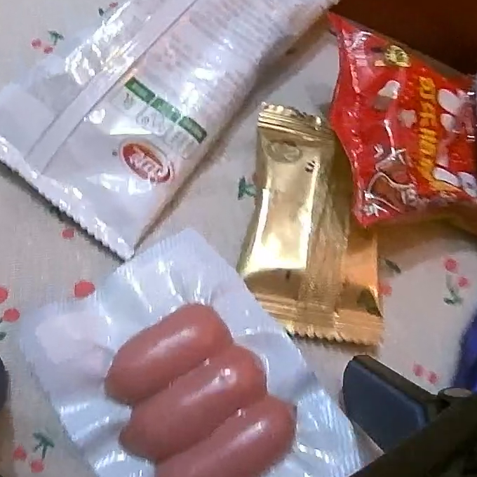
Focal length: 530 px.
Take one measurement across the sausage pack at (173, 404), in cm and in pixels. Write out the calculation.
True span ≈ 6.8 cm
Endpoints: (87, 461), (285, 332)
Span in the image = √((285 - 87)² + (461 - 332)²) = 236 px
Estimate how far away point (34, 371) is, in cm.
14.8
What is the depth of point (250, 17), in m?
0.178
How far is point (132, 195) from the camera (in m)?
0.165
